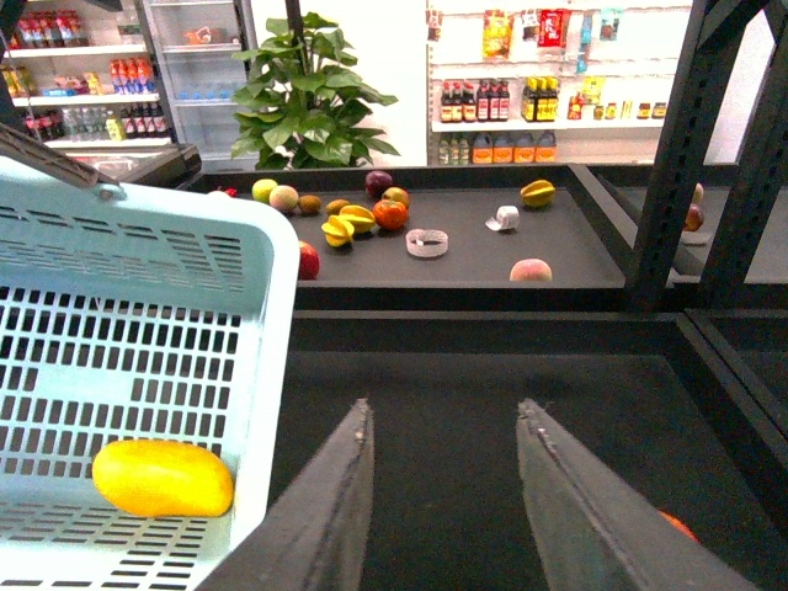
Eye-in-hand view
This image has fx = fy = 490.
I need the distance between the fingertips and the mango at x=164, y=478.
A) 0.870 metres B) 0.411 metres C) 0.195 metres D) 1.838 metres
Answer: B
